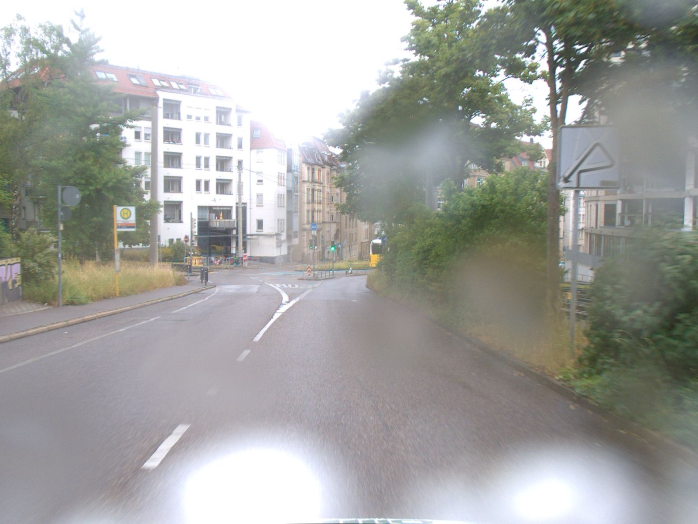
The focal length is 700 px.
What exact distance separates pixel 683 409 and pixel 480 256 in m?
8.29

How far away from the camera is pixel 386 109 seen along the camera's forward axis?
72.1ft

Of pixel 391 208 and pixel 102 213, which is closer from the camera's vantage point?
pixel 102 213

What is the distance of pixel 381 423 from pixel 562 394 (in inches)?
114

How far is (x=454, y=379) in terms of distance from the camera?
9732 mm

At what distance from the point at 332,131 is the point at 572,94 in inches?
800

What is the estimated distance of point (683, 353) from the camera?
6609 millimetres

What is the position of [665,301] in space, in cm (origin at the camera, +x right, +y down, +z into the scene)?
(311, 37, 698)

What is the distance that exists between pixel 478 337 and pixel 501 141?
352 inches

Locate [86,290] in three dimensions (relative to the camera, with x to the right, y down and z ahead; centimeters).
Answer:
(-938, 97, 2506)

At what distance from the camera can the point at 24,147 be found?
145ft

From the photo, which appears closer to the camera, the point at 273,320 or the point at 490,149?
the point at 273,320

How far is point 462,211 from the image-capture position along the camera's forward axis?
1538 centimetres

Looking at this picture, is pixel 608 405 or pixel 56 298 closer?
pixel 608 405

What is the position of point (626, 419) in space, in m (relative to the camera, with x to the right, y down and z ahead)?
(2.73, 1.48, 6.96)

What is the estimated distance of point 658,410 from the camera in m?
6.76

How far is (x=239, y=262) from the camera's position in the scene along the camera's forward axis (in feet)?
243

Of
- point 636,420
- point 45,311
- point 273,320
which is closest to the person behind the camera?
point 636,420

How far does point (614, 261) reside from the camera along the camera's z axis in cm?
881

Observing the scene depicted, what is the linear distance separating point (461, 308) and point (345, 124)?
1646 cm

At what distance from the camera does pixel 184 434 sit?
6359 mm

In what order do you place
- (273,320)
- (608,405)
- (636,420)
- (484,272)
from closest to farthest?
(636,420)
(608,405)
(484,272)
(273,320)

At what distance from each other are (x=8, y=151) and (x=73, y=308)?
80.4 feet
